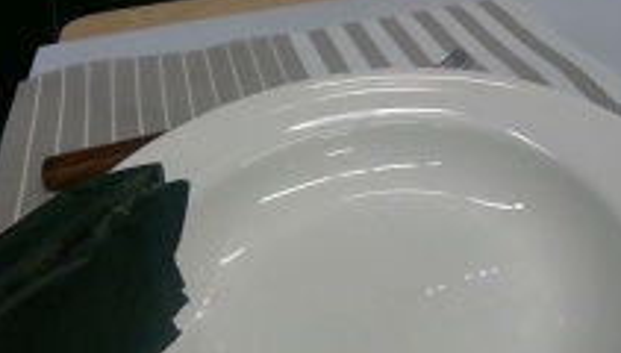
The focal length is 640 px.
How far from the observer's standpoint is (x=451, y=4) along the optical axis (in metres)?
0.412

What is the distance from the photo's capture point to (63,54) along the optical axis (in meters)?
0.413

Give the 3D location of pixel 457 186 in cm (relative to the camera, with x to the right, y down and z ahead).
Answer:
(5.7, 0.4, 24.2)

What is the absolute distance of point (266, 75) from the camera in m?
0.359

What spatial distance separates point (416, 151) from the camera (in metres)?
0.253

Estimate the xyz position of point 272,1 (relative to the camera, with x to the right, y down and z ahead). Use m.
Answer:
(-0.027, -0.133, 0.497)

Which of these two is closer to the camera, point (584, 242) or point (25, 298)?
point (25, 298)

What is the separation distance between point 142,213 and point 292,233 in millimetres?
155

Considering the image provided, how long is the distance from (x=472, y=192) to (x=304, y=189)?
0.211ft

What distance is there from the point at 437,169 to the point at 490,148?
0.022 meters

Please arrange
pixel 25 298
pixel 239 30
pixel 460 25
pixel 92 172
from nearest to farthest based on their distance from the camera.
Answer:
pixel 25 298
pixel 92 172
pixel 460 25
pixel 239 30

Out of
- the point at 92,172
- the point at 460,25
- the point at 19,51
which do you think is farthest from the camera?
the point at 19,51

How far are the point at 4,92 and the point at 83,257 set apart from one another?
1466 millimetres

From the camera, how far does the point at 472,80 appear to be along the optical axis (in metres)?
0.262

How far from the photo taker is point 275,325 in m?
0.209

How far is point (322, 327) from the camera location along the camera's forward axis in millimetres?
205

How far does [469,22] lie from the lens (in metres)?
0.387

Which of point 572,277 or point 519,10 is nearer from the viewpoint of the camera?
point 572,277

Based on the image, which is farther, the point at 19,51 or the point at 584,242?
the point at 19,51

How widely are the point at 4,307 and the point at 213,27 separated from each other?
37.2cm

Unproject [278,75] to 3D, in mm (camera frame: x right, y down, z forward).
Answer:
(-16, -56, 358)

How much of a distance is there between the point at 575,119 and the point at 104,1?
1.752m

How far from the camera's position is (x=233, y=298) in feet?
0.719
